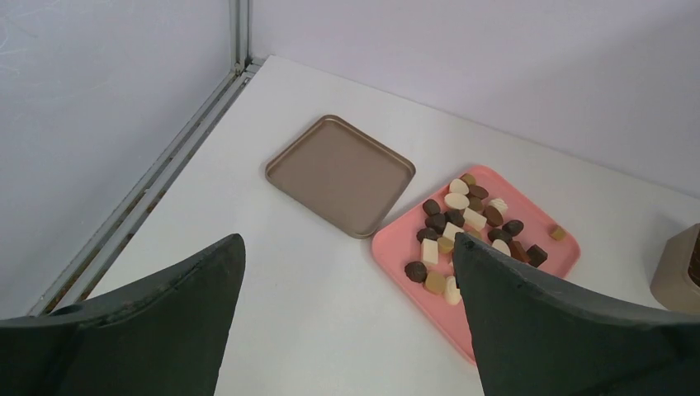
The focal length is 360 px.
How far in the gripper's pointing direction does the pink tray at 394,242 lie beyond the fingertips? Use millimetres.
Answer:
188 millimetres
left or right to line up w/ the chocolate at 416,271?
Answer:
right
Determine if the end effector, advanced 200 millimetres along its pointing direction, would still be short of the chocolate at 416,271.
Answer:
no
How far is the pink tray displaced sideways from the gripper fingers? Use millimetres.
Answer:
62 millimetres right
